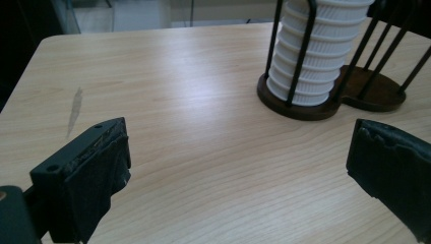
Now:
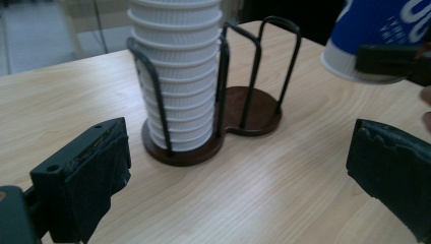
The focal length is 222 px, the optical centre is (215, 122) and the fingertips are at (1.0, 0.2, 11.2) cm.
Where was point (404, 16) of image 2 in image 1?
out of view
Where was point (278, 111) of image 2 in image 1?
[401, 93]
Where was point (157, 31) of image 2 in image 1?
out of view
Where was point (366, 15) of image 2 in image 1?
out of view
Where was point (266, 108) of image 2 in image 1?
[388, 89]
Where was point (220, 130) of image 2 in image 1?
[337, 96]
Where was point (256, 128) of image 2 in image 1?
[376, 102]
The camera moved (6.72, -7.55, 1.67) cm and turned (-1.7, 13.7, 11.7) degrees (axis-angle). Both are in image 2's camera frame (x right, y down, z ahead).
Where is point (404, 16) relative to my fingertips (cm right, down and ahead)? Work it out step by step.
Same point in image 1: out of view, so can't triangulate
Estimated depth: about 16.8 cm
Right of the camera = (x - centre x) * depth / focal length = (404 - 215) * 16.8 / 222 = 14.3 cm
Down from the camera = (y - centre y) * depth / focal length = (16 - 122) * 16.8 / 222 = -8.0 cm
Offset = (right, down, depth) - fingertips = (14.3, -8.0, 16.8) - (1.0, 0.2, 11.2) = (13.3, -8.2, 5.6) cm
Between the fingers? no
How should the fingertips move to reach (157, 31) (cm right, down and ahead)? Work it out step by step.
Same point in image 1: out of view, so can't triangulate
Estimated depth: about 16.9 cm
Right of the camera = (x - centre x) * depth / focal length = (157 - 215) * 16.9 / 222 = -4.4 cm
Down from the camera = (y - centre y) * depth / focal length = (31 - 122) * 16.9 / 222 = -6.9 cm
Offset = (right, down, depth) - fingertips = (-4.4, -6.9, 16.9) - (1.0, 0.2, 11.2) = (-5.4, -7.1, 5.7) cm
Between the fingers? no
